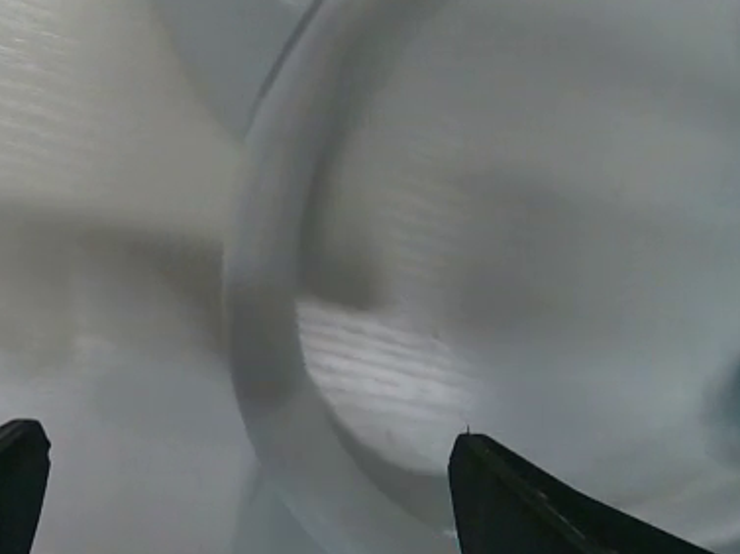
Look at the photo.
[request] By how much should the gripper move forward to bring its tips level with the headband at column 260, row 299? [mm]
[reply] Approx. 38 mm.
